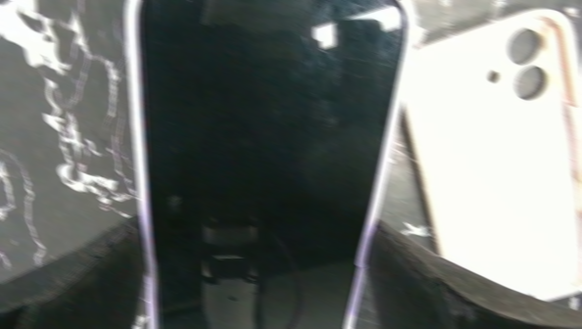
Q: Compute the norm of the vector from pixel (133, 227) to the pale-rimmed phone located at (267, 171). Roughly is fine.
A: About 44mm.
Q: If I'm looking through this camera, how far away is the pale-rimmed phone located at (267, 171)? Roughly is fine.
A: About 124mm.
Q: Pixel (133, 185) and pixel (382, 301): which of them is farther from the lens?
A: Pixel (133, 185).
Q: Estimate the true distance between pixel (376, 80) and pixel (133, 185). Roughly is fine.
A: About 157mm.
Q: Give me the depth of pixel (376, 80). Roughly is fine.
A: About 115mm.
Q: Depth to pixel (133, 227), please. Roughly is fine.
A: About 125mm.
